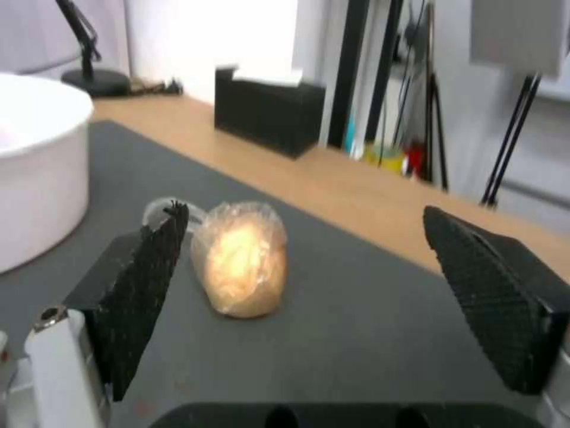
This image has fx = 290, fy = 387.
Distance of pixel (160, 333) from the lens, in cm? The depth is 22.1 cm.
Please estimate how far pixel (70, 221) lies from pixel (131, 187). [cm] Best guess: 8.5 cm.
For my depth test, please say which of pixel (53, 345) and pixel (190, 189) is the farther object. I think pixel (190, 189).
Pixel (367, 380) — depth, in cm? It's about 21.2 cm away.
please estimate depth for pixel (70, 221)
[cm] It's about 28.7 cm away.
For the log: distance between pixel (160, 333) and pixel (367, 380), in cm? They're about 15.9 cm apart.
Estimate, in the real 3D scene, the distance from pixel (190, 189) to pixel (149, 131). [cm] Best guess: 18.8 cm.
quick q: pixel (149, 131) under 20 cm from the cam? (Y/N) N
